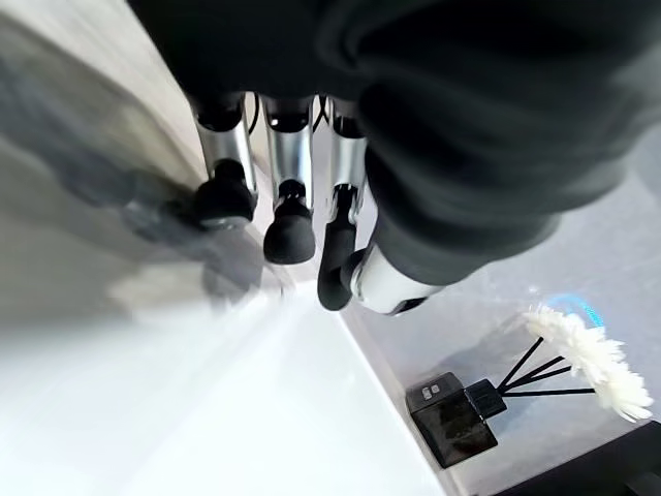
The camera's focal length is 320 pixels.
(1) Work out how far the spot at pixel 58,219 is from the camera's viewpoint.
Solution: About 6.1 centimeters
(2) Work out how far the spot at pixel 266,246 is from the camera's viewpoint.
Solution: About 12.2 centimeters
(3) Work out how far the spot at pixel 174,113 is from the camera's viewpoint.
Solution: About 12.5 centimeters
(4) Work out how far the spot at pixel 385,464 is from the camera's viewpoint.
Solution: About 11.6 centimeters
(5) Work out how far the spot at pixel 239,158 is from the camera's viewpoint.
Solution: About 11.6 centimeters
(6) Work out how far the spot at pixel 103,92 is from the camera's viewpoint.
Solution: About 8.9 centimeters
